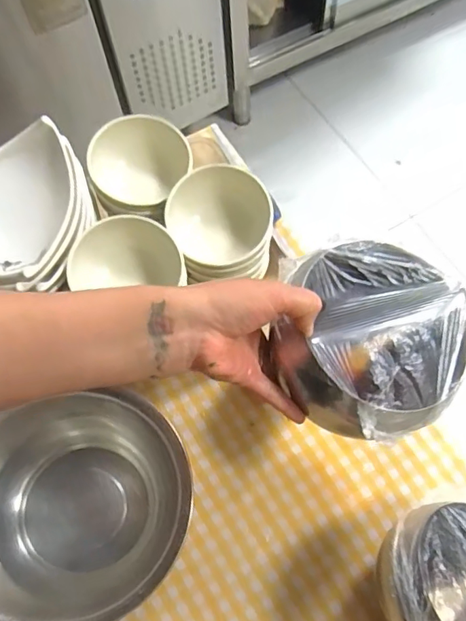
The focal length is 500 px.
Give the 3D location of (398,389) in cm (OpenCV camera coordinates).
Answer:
(13.0, 6.7, 38.2)

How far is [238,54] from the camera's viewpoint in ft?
5.729

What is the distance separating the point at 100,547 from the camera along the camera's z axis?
0.564m

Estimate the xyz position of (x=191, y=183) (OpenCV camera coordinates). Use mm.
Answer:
(-47, -134, 649)

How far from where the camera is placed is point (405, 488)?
58.7 centimetres

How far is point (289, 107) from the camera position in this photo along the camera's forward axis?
201.8 centimetres

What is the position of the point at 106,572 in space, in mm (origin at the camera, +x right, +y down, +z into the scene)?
(-145, 306, 532)

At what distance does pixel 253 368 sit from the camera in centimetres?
41.6

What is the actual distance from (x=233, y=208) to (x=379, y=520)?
430 millimetres

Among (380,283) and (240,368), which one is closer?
(240,368)

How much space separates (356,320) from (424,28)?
6.842ft

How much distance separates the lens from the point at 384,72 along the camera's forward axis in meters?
2.109

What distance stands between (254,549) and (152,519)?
12.7 cm

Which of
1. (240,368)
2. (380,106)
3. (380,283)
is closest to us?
(240,368)

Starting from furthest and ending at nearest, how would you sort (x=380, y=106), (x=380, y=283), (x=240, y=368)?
1. (x=380, y=106)
2. (x=380, y=283)
3. (x=240, y=368)

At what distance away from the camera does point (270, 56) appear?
1.818 m

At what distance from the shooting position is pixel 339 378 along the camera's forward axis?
15.24 inches

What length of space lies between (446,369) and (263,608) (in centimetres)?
34.6

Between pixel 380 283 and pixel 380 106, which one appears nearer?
pixel 380 283

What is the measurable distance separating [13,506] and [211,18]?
1358 mm

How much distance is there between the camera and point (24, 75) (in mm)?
1373

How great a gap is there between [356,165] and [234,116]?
18.29 inches
